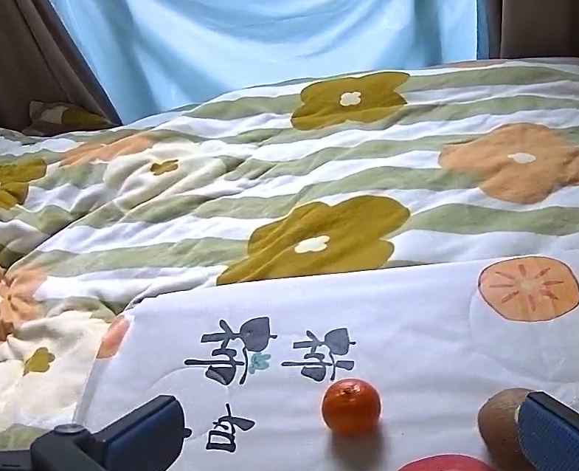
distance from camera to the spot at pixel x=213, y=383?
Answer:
around 395 mm
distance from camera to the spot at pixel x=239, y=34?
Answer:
around 1611 mm
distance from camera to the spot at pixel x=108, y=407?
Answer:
around 390 mm
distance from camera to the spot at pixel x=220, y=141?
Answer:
around 1228 mm
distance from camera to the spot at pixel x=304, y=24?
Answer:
around 1590 mm
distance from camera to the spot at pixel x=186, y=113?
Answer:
around 1371 mm
